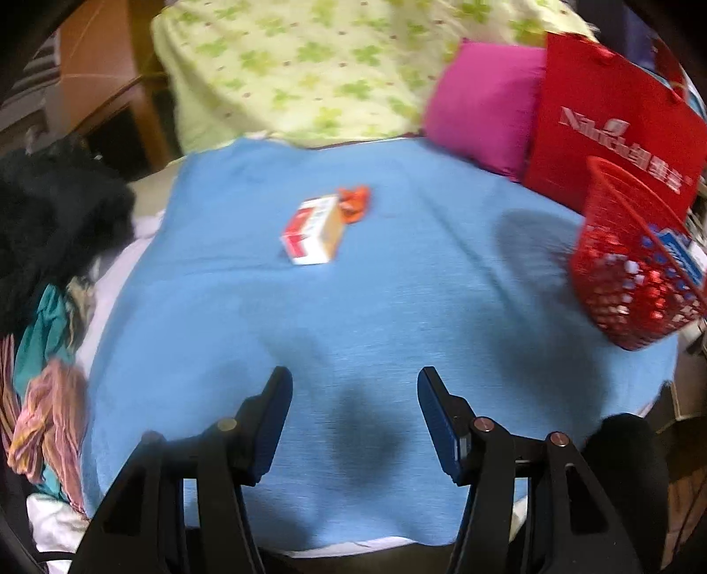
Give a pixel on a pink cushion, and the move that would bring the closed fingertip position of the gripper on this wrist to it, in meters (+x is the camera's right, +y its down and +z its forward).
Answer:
(481, 110), offset (0.263, -0.428, 0.273)

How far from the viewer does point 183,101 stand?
0.657 m

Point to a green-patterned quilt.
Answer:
(309,66)

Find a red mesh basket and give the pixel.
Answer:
(636,273)

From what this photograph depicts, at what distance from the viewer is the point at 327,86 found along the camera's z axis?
0.714 meters

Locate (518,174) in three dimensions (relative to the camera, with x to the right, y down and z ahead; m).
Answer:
(0.330, -0.255, 0.422)

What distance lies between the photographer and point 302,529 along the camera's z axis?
0.147 metres

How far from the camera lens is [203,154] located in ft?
1.819

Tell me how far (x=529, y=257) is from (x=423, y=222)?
0.150m

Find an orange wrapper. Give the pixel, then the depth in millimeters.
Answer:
[355, 202], 361 millimeters

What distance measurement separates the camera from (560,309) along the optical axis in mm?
232

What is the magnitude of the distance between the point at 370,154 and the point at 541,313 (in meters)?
0.526

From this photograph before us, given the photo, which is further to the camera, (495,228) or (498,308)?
(495,228)

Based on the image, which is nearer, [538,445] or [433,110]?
[538,445]

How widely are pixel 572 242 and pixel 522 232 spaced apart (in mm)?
95

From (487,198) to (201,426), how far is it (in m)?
0.492

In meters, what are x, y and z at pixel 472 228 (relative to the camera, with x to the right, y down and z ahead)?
(0.160, -0.100, 0.330)

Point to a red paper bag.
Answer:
[610,132]

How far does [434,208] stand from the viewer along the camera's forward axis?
369mm

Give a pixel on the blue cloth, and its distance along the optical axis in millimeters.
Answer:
(353, 309), 267 millimeters

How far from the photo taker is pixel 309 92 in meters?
0.712

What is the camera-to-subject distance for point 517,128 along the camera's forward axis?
1.210 feet

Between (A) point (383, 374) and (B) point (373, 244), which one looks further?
(B) point (373, 244)
